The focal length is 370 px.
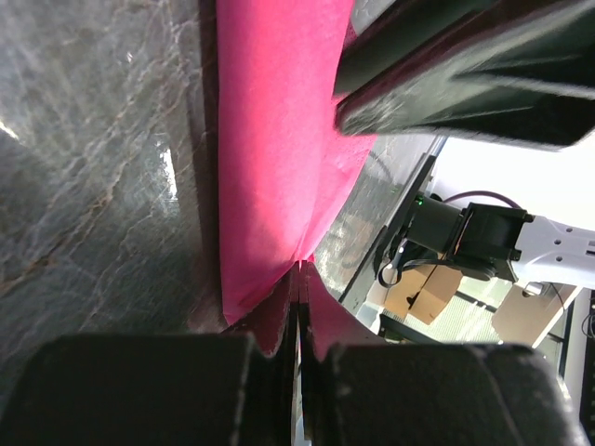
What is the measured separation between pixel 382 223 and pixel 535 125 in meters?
0.265

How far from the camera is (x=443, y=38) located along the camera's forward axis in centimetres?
9.2

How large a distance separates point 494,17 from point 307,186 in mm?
65

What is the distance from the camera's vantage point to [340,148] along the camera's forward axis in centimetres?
14.5

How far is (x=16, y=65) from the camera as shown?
0.046 m

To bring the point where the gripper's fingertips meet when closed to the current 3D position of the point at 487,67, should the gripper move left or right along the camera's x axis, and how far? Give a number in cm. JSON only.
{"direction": "right", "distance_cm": 4.9}

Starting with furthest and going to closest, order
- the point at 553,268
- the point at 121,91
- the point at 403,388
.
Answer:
the point at 553,268 > the point at 121,91 > the point at 403,388

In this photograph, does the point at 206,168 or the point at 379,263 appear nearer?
the point at 206,168

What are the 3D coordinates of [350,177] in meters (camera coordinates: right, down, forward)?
(0.021, -0.021, 0.166)

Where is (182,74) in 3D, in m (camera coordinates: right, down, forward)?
(-0.023, -0.029, 0.070)

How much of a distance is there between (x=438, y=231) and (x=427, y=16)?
383 millimetres

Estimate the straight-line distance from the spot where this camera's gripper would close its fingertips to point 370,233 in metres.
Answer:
0.201

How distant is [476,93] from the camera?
10.0 centimetres

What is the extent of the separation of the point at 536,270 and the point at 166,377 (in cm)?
44.5

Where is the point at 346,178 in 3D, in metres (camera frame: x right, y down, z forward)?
(0.019, -0.020, 0.162)

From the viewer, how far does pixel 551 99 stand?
11.2 cm

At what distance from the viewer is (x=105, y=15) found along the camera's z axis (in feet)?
0.174

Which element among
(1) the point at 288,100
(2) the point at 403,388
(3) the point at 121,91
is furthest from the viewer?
(1) the point at 288,100

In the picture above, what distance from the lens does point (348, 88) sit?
0.372 ft

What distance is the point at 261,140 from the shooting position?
0.087 metres

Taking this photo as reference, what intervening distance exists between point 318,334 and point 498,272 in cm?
41.9

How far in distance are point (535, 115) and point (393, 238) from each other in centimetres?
33.4

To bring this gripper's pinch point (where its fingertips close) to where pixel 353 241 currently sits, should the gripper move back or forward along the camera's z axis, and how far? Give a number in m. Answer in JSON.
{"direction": "forward", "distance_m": 0.136}

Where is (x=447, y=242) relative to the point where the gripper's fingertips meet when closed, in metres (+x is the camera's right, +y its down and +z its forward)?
(0.181, 0.004, 0.300)

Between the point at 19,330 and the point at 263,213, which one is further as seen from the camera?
the point at 263,213

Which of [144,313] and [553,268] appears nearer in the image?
[144,313]

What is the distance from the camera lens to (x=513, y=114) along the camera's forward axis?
11.5cm
